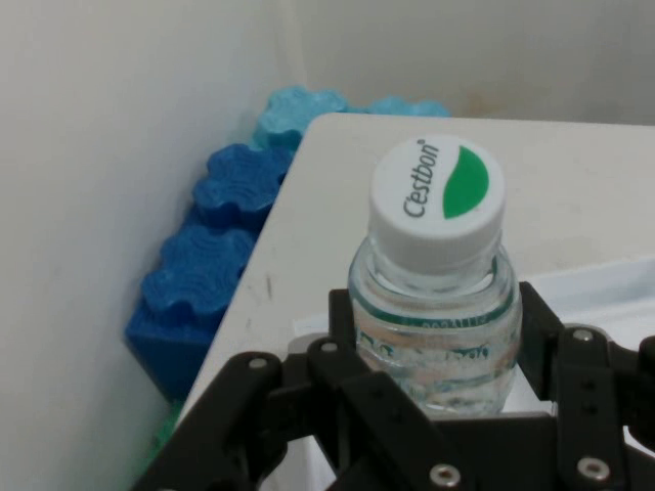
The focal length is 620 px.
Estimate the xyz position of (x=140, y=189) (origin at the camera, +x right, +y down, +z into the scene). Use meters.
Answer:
(-0.212, -0.062, 0.703)

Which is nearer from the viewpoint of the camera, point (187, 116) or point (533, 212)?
point (533, 212)

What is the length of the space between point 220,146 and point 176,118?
118 mm

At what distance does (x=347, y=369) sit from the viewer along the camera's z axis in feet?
0.441

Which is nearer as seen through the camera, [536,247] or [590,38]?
[536,247]

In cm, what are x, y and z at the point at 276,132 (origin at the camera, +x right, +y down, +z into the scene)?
(-7.0, -15.3, 84.1)

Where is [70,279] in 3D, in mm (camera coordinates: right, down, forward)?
(-252, 34, 610)

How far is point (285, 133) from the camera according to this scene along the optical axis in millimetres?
841

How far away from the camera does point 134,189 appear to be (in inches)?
27.29

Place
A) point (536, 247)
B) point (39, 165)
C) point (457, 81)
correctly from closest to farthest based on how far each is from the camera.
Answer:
point (39, 165)
point (536, 247)
point (457, 81)

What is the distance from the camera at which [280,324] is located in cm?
58.4

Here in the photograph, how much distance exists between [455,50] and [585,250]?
0.551 metres

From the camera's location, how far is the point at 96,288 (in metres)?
0.650

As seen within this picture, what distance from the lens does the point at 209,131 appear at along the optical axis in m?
0.836

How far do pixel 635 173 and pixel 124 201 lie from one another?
54.6cm

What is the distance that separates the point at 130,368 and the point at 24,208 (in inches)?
10.20

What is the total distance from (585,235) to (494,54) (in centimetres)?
52.1

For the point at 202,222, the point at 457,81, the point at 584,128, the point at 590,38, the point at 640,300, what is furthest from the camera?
the point at 457,81

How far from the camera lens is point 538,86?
3.483ft

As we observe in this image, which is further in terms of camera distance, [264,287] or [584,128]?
[584,128]

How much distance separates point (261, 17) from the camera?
37.61 inches

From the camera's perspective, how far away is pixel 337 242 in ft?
2.110

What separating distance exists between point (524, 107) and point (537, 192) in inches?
19.71
